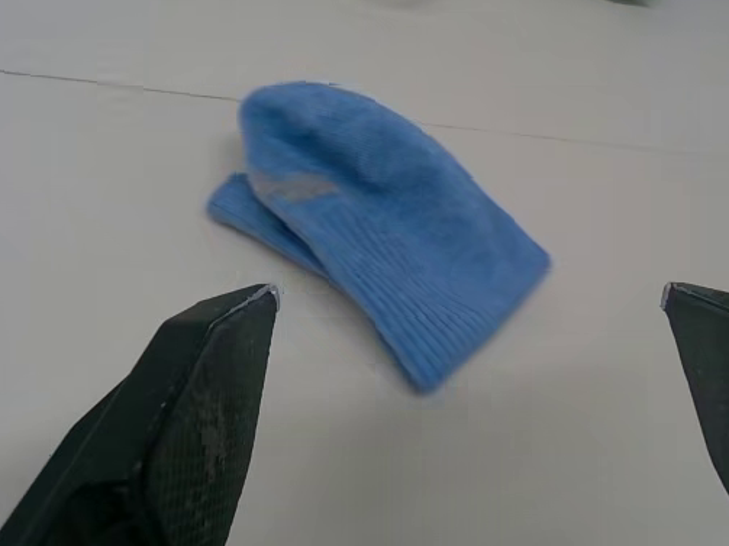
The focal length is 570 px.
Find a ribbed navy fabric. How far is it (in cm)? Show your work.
Pixel: (350, 190)
Edges: (241, 109), (499, 327)
Apparent size = √((499 − 241)² + (327 − 109)²) = 338 px
Actual size ≈ 11.8 cm
Depth = focal length × actual size ÷ apparent size = 570 × 11.8 ÷ 338 = 19.9 cm
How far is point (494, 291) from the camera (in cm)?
20.5
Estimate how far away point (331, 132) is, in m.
0.20
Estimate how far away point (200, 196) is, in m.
0.20
